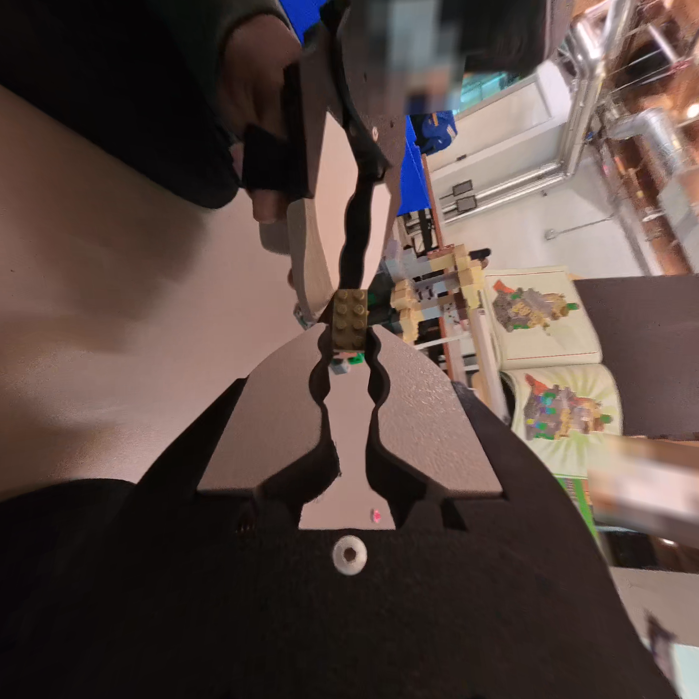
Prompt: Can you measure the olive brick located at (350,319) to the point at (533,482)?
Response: Roughly 3.7 inches.

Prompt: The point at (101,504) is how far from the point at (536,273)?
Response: Roughly 26.2 inches.

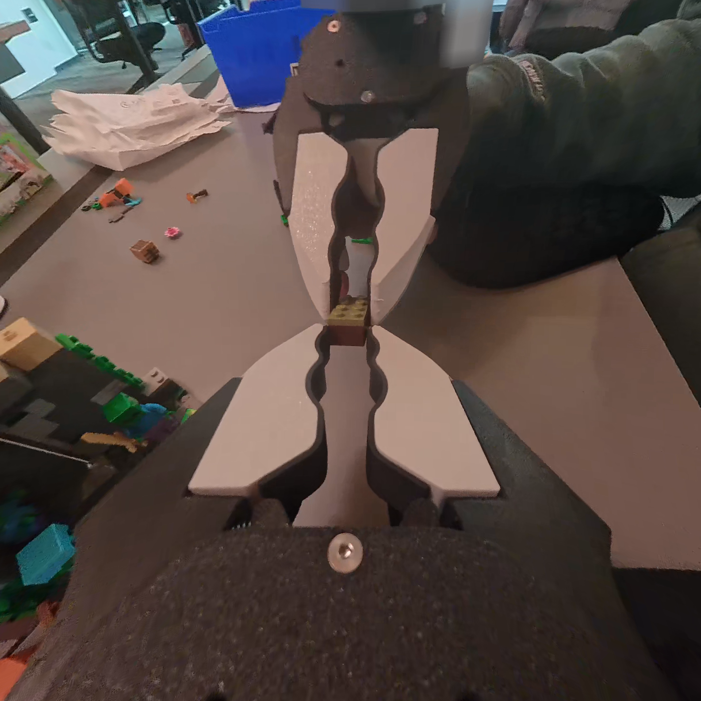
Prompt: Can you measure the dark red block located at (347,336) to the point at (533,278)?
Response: Roughly 6.6 inches.

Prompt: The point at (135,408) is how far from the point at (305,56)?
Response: Roughly 7.7 inches.

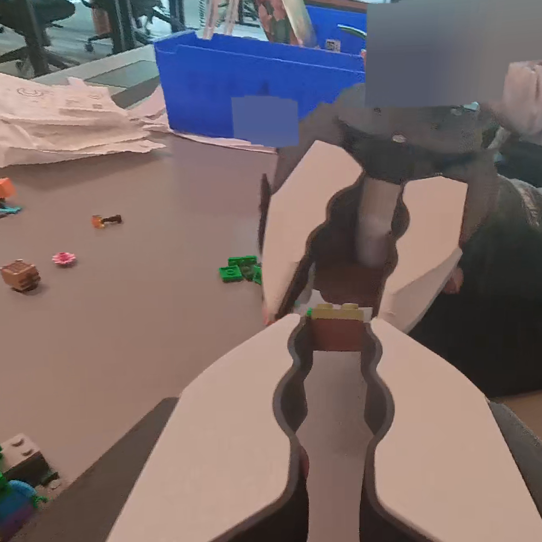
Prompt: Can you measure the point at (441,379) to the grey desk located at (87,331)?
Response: Roughly 10.6 inches.

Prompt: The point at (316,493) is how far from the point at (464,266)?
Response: Roughly 7.6 inches.

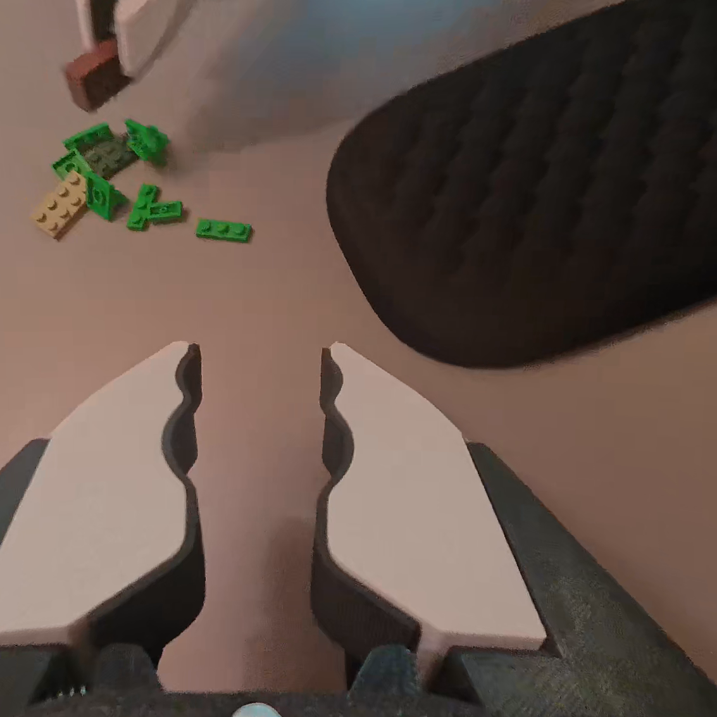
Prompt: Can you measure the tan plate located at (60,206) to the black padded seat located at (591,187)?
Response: Roughly 8.7 inches.

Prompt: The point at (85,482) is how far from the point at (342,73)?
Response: Roughly 9.6 inches.

